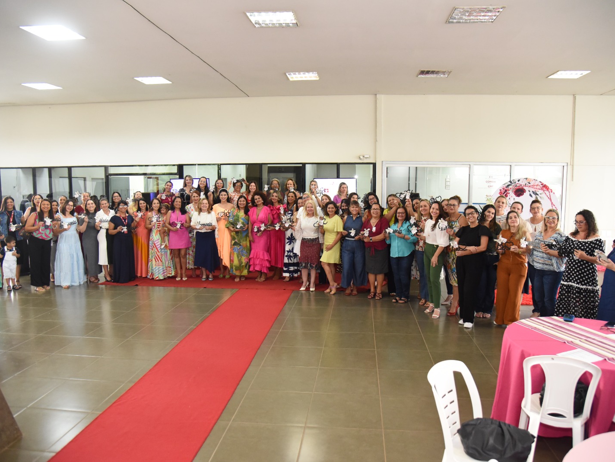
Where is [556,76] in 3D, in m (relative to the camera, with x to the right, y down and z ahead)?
(4.66, -2.89, 7.58)

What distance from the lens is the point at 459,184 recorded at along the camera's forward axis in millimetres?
9258

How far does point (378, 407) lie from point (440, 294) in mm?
2949

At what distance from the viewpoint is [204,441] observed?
112 inches

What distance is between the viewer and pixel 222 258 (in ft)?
25.8

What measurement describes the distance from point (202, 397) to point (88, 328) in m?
2.61

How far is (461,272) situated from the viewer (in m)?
5.16

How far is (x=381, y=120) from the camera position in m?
9.15

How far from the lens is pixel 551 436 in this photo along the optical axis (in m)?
2.78

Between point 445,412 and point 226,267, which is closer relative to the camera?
point 445,412

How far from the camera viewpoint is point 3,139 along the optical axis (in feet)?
33.7

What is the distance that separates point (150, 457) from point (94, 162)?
9037 mm

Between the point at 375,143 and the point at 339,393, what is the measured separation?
6793 millimetres

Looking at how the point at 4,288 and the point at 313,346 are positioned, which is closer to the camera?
the point at 313,346

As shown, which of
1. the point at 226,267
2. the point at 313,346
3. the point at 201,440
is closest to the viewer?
the point at 201,440

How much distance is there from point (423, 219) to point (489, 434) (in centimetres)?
424

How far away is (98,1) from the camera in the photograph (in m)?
4.72

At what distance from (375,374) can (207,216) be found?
15.8ft

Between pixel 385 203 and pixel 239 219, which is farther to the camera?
pixel 385 203

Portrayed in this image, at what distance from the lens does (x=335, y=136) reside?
9.32 meters

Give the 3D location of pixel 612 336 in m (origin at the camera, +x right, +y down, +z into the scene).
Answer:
(2.15, 0.74, 2.86)

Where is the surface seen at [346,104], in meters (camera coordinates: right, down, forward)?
(0.88, -2.87, 9.22)

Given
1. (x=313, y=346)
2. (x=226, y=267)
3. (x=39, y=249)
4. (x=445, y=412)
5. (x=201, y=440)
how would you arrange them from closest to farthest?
1. (x=445, y=412)
2. (x=201, y=440)
3. (x=313, y=346)
4. (x=39, y=249)
5. (x=226, y=267)
